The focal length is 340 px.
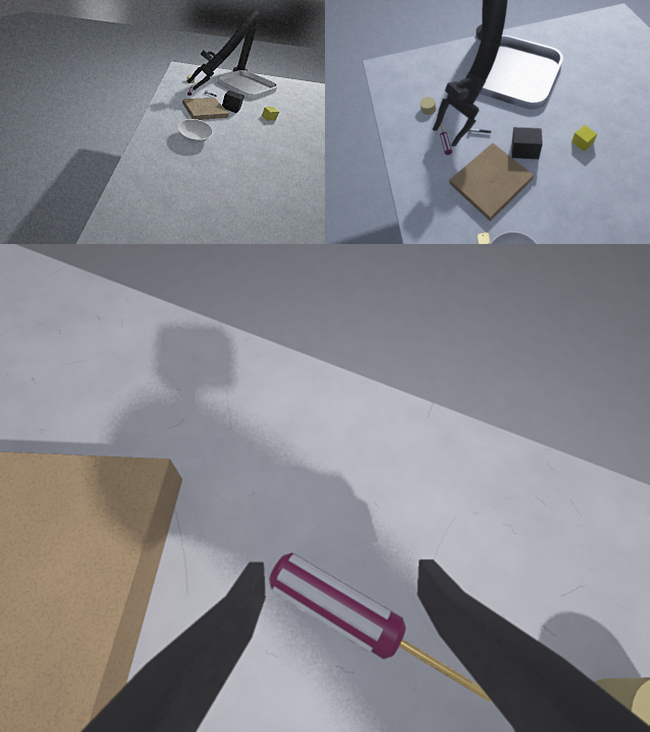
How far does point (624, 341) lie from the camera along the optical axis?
1.417 m

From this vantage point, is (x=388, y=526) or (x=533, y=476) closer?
(x=388, y=526)

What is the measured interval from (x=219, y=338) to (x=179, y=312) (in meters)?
0.052

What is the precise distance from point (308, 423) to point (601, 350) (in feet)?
5.567

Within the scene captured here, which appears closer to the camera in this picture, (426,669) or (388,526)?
(426,669)

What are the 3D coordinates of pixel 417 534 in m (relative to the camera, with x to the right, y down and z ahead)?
(0.056, 0.028, 0.202)

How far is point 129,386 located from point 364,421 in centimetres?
17.8

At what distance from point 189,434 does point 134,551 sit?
96mm

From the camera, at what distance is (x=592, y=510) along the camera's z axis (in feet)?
0.708

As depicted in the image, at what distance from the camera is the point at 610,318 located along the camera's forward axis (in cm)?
149.9

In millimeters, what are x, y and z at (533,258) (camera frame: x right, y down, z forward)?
(1077, -1181, 1741)

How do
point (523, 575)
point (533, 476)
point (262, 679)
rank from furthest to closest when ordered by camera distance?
1. point (533, 476)
2. point (523, 575)
3. point (262, 679)

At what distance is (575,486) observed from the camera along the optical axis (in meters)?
0.225

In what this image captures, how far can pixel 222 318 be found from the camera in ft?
4.534

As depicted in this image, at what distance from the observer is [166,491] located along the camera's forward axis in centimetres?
19.1

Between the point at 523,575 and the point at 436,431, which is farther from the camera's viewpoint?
the point at 436,431

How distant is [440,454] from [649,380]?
1629 millimetres

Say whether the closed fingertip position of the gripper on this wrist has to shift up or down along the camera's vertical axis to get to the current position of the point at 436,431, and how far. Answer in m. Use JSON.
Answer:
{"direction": "up", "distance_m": 0.080}

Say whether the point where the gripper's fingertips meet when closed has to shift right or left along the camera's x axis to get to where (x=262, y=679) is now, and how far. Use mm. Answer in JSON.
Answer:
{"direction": "left", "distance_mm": 37}

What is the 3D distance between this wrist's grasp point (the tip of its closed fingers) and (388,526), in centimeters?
6.8

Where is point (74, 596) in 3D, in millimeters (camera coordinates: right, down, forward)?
(-114, 49, 154)

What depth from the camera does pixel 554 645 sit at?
17.4 centimetres

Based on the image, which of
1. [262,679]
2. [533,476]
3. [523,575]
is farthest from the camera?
[533,476]

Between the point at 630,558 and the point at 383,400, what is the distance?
184 millimetres

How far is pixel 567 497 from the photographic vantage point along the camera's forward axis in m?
0.220

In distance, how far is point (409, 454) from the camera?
0.232 meters

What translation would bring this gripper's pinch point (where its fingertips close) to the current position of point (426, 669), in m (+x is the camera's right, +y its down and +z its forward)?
(0.043, 0.050, 0.020)
